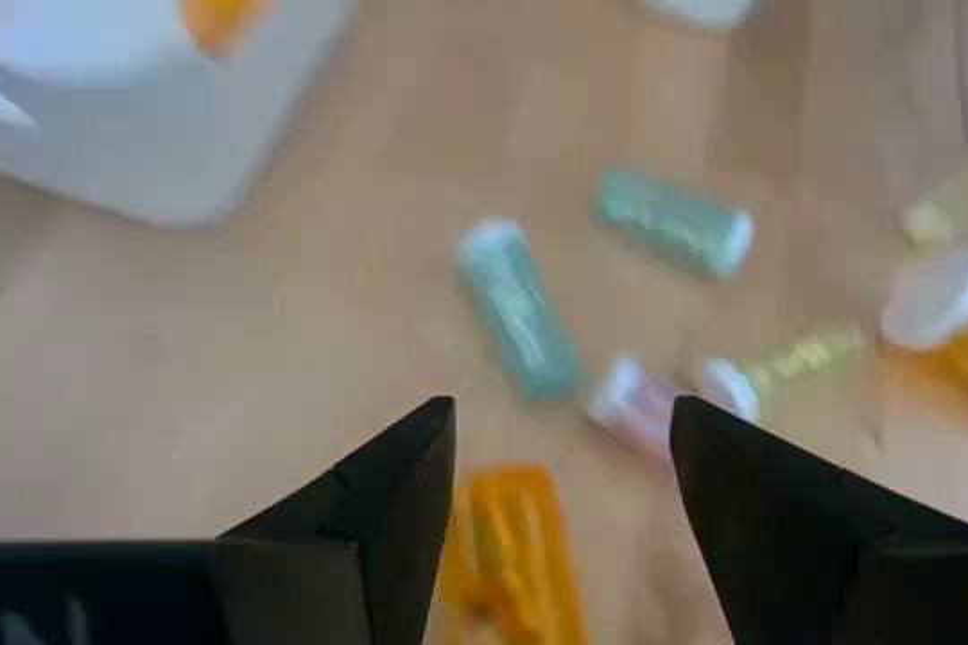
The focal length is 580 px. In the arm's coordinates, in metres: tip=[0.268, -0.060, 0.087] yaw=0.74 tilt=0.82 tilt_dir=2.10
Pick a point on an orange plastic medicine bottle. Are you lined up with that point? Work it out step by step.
Orange plastic medicine bottle: pixel (506, 556)
Where the gripper would land if lowered straight down: (486, 496)
Offset right in the image ~ 0.006 m
Offset up in the image ~ -0.017 m
Image right, in the arm's axes = (cos(yaw), sin(yaw)) = (cos(0.74), sin(0.74)) = (0.738, 0.674)
Image up, in the arm's axes = (-sin(yaw), cos(yaw)) = (-0.674, 0.738)
Move = offset right * image right + offset up * image up = 0.006 * (0.738, 0.674) + (-0.017) * (-0.674, 0.738) = (0.016, -0.009) m
Target = tip + move = (0.268, -0.060) + (0.016, -0.009) = (0.284, -0.069) m
Distance to move = sqrt(0.016**2 + (-0.009)**2) = 0.018 m
Lined up (within 0.02 m)? 0.018 < 0.02, so yes
